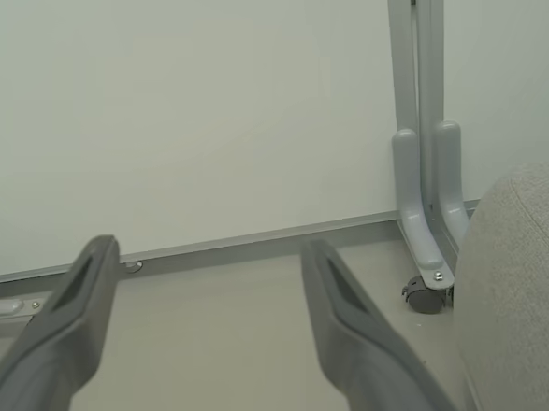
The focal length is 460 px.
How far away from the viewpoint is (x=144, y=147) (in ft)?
2.670

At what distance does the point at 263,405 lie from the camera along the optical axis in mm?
672

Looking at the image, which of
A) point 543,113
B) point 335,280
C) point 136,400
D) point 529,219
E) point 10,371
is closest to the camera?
point 10,371

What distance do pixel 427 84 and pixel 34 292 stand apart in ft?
2.978

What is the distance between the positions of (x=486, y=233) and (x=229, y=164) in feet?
1.560

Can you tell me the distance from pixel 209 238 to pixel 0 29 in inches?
21.06

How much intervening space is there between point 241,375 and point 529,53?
0.658m

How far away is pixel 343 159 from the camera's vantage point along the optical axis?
84.2 centimetres

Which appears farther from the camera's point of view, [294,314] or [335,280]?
[294,314]

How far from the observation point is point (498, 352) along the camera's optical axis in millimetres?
416

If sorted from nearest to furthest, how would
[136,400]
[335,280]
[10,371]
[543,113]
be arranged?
1. [10,371]
2. [335,280]
3. [136,400]
4. [543,113]

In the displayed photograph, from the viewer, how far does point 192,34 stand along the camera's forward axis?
720mm

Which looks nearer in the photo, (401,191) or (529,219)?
(529,219)

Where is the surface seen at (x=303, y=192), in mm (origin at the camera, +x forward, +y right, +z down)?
(873, 51, -23)

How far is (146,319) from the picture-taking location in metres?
0.868

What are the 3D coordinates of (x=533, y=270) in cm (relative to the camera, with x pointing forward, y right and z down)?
(38.8, 19.6, 5.0)

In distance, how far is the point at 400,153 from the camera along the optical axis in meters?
0.825

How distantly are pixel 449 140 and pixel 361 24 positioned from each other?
240 mm

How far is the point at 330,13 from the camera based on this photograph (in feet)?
2.356

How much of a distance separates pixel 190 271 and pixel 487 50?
26.08 inches

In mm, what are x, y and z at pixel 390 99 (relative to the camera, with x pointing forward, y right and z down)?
(791, 184, -172)

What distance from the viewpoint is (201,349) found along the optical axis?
0.782 meters
